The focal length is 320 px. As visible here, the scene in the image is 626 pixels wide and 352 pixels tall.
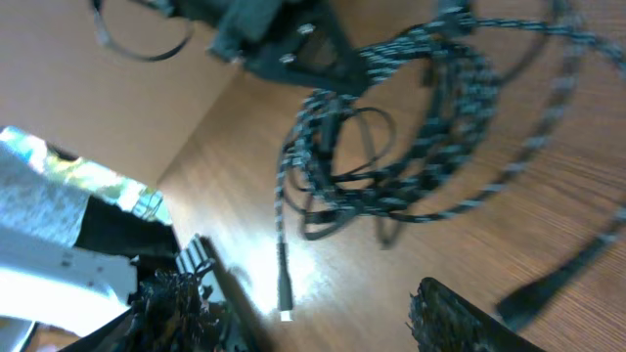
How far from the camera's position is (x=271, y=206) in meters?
0.509

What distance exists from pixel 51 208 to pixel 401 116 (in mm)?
1238

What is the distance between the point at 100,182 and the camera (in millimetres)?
2321

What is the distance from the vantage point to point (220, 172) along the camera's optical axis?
0.661 metres

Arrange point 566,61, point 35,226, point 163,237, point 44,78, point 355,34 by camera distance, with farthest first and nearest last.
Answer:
point 163,237, point 35,226, point 44,78, point 355,34, point 566,61

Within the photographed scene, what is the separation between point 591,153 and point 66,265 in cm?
47.1

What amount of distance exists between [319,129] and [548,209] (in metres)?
0.214

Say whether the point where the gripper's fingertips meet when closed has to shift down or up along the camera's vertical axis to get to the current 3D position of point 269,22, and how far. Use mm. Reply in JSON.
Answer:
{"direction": "up", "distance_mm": 119}

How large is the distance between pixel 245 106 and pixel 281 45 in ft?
1.819

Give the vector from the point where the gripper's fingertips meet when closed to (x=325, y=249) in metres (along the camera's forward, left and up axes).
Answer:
(0.308, -0.019, -0.060)

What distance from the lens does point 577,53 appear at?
1.038ft

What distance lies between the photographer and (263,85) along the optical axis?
720 millimetres

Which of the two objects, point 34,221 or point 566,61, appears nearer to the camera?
point 566,61

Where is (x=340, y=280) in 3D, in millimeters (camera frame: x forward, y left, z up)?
(369, -36, -122)

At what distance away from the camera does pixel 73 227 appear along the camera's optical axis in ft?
3.668

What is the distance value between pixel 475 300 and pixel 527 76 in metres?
0.241

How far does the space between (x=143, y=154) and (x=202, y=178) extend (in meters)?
0.237

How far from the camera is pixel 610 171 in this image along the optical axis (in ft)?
0.843

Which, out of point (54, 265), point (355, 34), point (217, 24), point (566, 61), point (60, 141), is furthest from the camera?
point (60, 141)

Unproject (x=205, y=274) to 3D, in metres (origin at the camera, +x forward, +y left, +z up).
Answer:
(0.495, 0.163, -0.155)

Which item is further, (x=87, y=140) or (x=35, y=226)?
(x=35, y=226)

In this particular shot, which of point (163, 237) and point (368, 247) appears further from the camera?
point (163, 237)

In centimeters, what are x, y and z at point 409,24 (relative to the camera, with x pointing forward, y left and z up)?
(49.9, -15.7, 23.8)

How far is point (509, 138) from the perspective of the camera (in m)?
0.320

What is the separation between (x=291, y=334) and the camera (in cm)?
37.7

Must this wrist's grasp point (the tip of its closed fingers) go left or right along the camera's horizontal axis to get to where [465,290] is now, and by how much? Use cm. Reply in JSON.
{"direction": "right", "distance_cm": 14.0}

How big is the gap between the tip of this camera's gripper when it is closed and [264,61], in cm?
14.7
